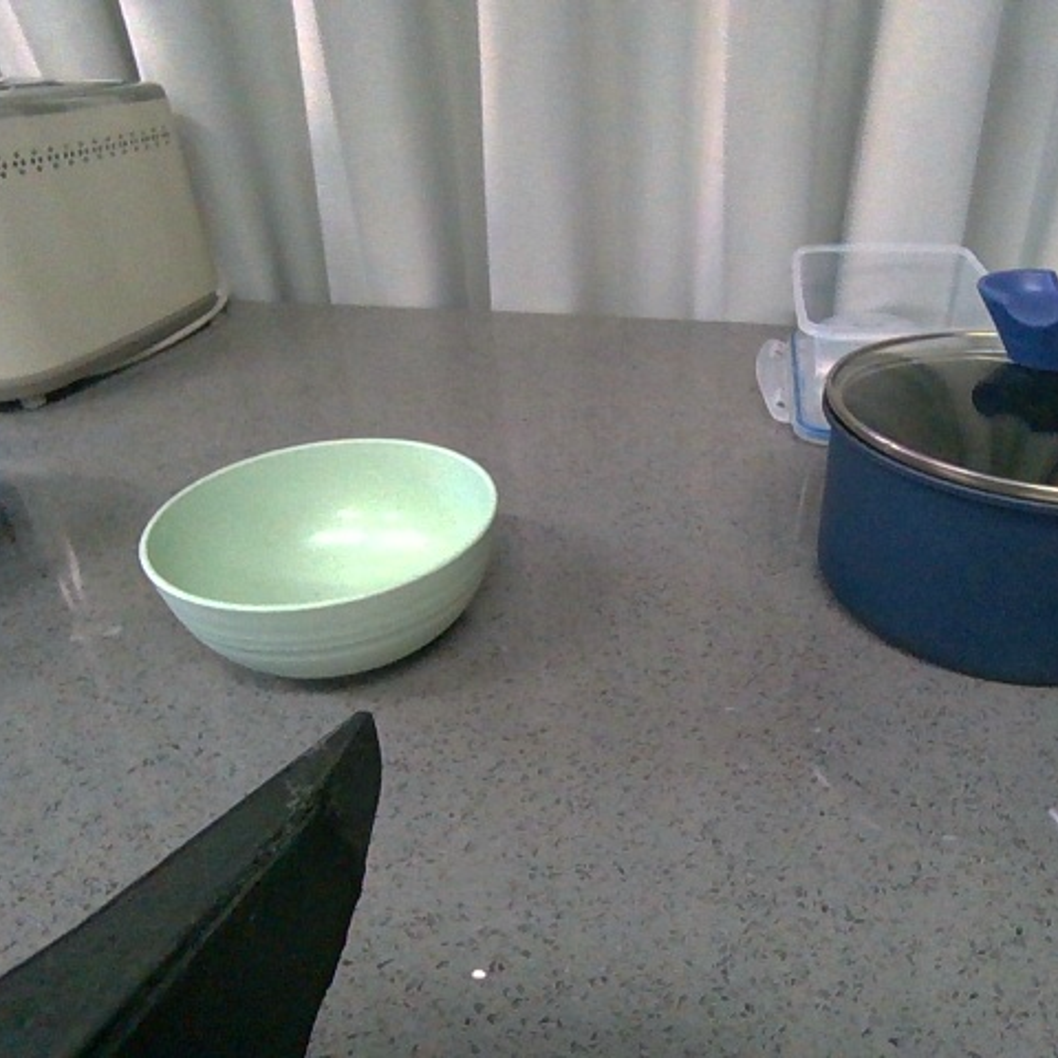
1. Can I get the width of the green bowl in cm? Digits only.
11.9
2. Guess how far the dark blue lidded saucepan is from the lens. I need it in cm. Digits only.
30.2
